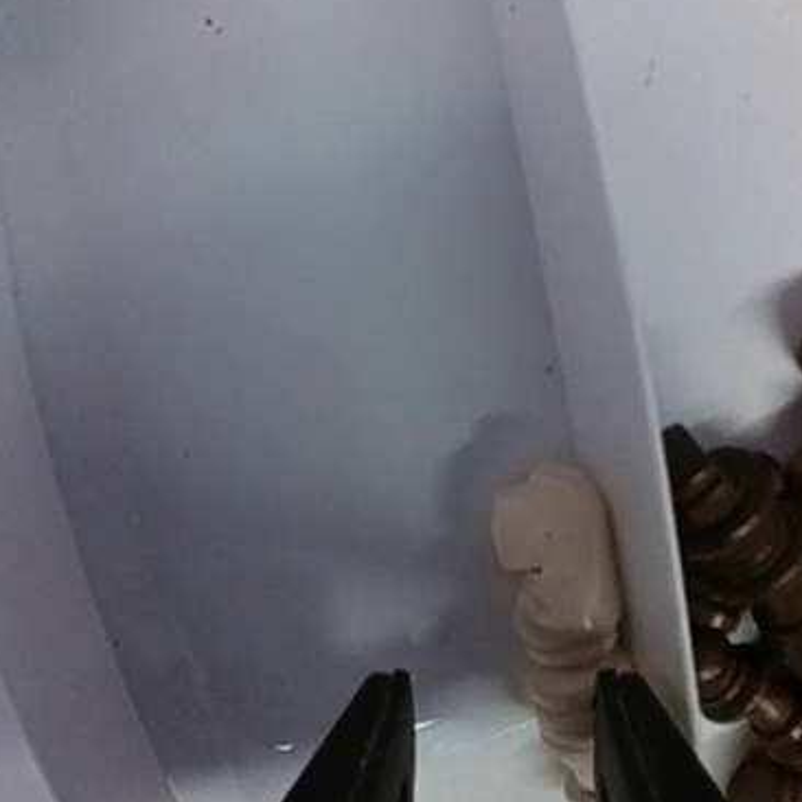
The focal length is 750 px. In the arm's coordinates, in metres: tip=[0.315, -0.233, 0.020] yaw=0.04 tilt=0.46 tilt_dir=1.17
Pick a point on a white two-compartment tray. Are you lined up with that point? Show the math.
White two-compartment tray: at (198, 296)
Where the gripper would land: (485, 656)
Offset right in the picture: about -0.040 m
Offset up in the picture: about 0.056 m
Picture right, in the arm's axes = (cos(yaw), sin(yaw)) = (cos(0.04), sin(0.04)) = (0.999, 0.040)
Picture up, in the arm's axes = (-sin(yaw), cos(yaw)) = (-0.040, 0.999)
Move = offset right * picture right + offset up * picture up = -0.040 * (0.999, 0.040) + 0.056 * (-0.040, 0.999) = (-0.042, 0.054) m
New position = tip + move = (0.315, -0.233) + (-0.042, 0.054) = (0.273, -0.179) m
Distance to move = sqrt((-0.042)^2 + 0.054^2) = 0.068 m
Lined up (within 0.02 m)? 0.068 >= 0.02, so no
